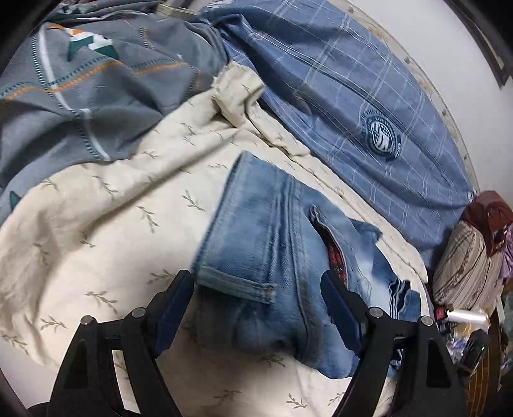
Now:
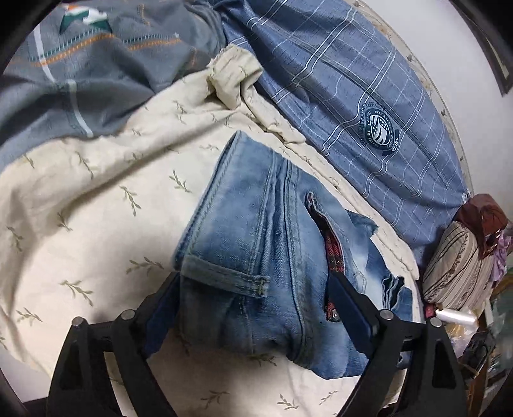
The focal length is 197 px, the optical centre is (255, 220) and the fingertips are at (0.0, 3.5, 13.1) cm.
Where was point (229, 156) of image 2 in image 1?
[237, 176]
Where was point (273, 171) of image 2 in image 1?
[277, 187]
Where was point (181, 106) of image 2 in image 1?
[189, 127]
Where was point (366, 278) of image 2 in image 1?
[371, 283]
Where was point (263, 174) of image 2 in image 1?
[268, 191]
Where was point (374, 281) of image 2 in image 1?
[380, 286]
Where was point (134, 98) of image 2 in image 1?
[144, 122]
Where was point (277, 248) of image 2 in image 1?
[283, 259]
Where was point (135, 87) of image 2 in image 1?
[145, 111]
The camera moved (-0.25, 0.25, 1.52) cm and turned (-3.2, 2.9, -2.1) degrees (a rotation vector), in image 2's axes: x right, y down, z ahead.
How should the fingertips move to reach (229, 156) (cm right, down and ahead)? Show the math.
In image 1: (237, 176)
Lens distortion: small
With the camera's turn undone = (237, 176) rotated by (3.2, -2.9, 2.1) degrees = (228, 163)
Parallax in y = 163 − 156 = 7 px, too small to triangulate
Estimated depth ≈ 14.8 cm
Right of the camera ≈ -2.0 cm
Down from the camera ≈ -5.1 cm
Offset = (right, down, depth) − fingertips = (-2.0, -5.1, 14.8) − (0.0, 3.5, 13.1) = (-2.0, -8.6, 1.7) cm
Between the fingers? no
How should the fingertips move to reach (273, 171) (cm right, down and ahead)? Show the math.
In image 1: (277, 187)
Lens distortion: small
With the camera's turn undone = (277, 187) rotated by (3.2, -2.9, 2.1) degrees = (269, 176)
Parallax in y = 176 − 171 = 5 px, too small to triangulate
Estimated depth ≈ 16.8 cm
Right of the camera = (x − centre x) × depth ÷ focal length = (273 − 255) × 16.8 ÷ 197 = 1.5 cm
Down from the camera = (y − centre y) × depth ÷ focal length = (171 − 220) × 16.8 ÷ 197 = -4.2 cm
Offset = (right, down, depth) − fingertips = (1.5, -4.2, 16.8) − (0.0, 3.5, 13.1) = (1.5, -7.7, 3.7) cm
Between the fingers? no
